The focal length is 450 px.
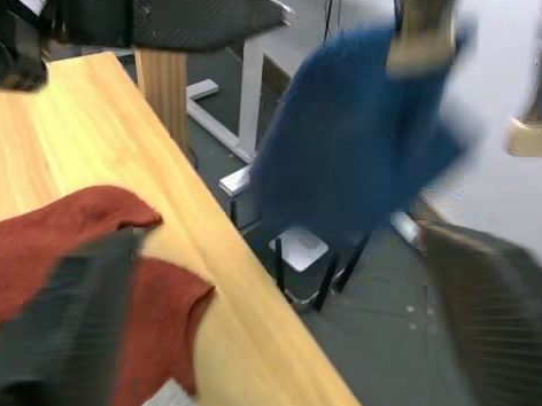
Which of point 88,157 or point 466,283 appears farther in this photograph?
point 88,157

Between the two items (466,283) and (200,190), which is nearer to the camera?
(466,283)

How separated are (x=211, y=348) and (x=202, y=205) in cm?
10.9

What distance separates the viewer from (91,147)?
0.350 metres

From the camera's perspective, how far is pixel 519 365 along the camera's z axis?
0.075m

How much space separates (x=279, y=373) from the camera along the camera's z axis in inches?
9.65

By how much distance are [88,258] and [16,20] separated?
0.207 ft

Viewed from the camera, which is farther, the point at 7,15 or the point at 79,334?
the point at 7,15

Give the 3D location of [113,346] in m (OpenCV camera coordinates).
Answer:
(-0.029, 0.027, 0.083)

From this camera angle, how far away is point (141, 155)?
0.351 meters

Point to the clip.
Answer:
(427, 6)

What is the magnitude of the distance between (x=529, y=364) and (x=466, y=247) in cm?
2.4

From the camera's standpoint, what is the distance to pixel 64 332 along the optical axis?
0.211 ft

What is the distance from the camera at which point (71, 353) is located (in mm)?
64

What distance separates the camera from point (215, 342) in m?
0.251

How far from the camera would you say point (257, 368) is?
24.4cm

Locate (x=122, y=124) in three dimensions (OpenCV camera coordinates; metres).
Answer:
(-0.126, -0.067, 0.373)
